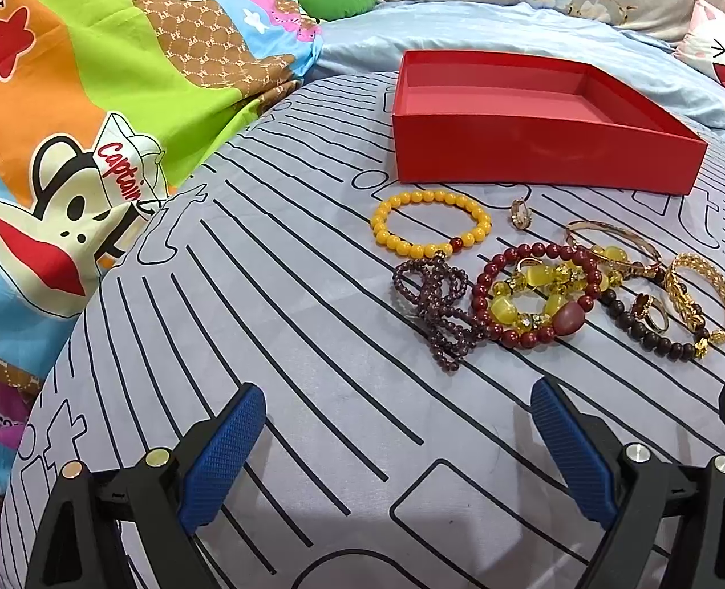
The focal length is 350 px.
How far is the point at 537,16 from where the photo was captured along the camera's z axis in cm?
76.9

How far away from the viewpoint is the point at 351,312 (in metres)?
0.163

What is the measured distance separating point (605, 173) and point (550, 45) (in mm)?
476

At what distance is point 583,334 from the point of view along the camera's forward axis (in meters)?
0.135

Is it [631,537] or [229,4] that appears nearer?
[631,537]

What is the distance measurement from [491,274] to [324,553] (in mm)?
141

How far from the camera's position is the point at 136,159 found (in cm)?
27.7

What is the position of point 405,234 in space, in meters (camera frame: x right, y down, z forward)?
(0.024, -0.034, 0.194)

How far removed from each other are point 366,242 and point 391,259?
0.067ft

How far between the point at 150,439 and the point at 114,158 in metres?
0.276

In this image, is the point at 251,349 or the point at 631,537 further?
the point at 251,349

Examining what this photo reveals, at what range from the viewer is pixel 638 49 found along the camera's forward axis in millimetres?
582

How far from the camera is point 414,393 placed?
0.133 metres

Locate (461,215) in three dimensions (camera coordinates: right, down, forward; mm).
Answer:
(58, -47, 199)

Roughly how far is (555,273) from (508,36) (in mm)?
601

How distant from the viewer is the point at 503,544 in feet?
0.289

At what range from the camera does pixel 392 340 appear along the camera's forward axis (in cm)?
15.1

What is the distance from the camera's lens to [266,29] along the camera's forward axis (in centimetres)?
46.2

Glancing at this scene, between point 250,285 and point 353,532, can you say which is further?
point 250,285

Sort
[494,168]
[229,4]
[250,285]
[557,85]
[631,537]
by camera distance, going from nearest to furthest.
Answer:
[631,537] → [250,285] → [494,168] → [557,85] → [229,4]

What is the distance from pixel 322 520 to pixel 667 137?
28.7 cm

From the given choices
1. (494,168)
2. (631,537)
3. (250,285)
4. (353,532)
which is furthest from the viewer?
(494,168)

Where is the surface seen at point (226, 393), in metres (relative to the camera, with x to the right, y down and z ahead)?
(-0.061, 0.044, 0.143)
